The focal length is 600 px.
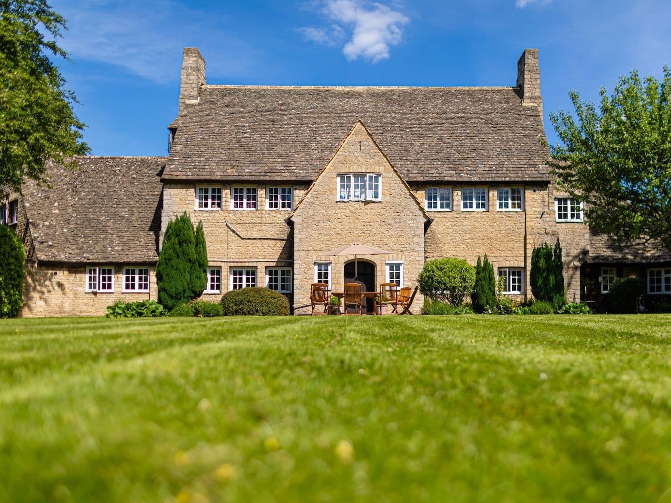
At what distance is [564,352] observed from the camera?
236 inches

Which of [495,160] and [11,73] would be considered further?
[495,160]

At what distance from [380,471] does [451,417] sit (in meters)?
0.87

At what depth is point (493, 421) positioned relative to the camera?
2.87 metres

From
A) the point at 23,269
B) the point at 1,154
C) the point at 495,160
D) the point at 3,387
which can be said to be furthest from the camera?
the point at 495,160

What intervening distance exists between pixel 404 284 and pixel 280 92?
45.9 feet

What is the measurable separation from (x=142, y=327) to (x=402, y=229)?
18.2m

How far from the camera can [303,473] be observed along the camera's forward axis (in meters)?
2.12

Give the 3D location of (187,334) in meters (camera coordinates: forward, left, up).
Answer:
(7.56, 1.84, -1.04)

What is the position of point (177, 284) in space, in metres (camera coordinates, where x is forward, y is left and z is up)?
(26.27, 6.84, -1.41)

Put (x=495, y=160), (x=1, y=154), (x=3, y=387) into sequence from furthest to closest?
(x=495, y=160)
(x=1, y=154)
(x=3, y=387)

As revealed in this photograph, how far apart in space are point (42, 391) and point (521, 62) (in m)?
33.4

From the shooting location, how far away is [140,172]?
32788 mm

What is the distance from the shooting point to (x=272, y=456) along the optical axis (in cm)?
225

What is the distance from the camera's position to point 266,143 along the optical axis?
29944 mm

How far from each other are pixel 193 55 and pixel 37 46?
7.47 m

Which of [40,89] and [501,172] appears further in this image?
[501,172]

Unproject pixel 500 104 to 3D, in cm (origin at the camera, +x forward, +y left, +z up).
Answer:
(3249, -899, 796)

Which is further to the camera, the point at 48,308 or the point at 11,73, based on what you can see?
the point at 48,308

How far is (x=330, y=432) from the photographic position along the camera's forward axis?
8.39ft

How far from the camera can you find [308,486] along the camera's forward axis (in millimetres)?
2023

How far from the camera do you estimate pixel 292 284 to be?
2708cm

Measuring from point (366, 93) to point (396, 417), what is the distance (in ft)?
106
